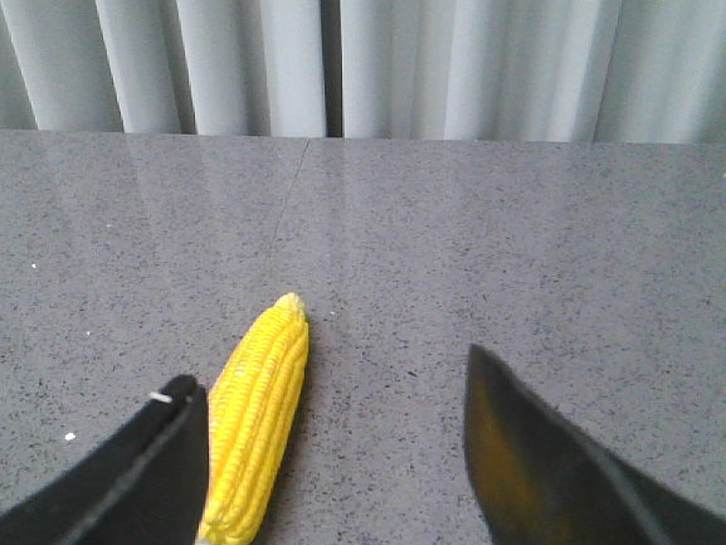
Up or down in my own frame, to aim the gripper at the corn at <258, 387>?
down
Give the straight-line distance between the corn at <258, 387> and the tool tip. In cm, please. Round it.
23 centimeters
